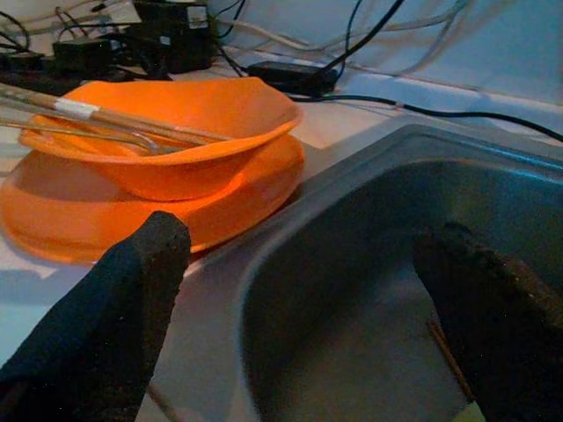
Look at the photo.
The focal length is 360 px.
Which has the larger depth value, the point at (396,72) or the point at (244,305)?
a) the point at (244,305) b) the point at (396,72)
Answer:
b) the point at (396,72)
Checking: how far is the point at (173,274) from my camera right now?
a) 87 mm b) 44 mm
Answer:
a) 87 mm
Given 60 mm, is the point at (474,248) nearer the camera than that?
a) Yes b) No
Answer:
b) No
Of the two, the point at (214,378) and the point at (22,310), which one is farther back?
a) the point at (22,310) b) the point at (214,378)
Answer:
a) the point at (22,310)
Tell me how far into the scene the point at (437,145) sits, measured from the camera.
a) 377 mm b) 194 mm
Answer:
a) 377 mm
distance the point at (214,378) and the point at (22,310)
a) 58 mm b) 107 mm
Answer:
b) 107 mm
